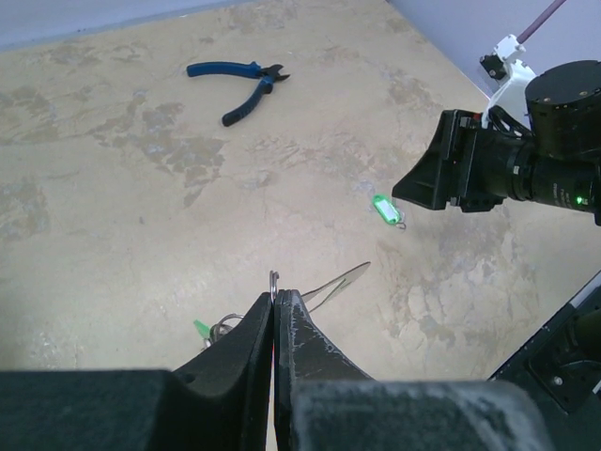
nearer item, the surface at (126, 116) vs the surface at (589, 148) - The surface at (589, 148).
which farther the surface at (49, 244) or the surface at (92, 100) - The surface at (92, 100).
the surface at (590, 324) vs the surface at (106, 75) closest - The surface at (590, 324).
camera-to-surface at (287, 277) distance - 48 cm.
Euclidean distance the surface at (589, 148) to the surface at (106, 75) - 59 cm.
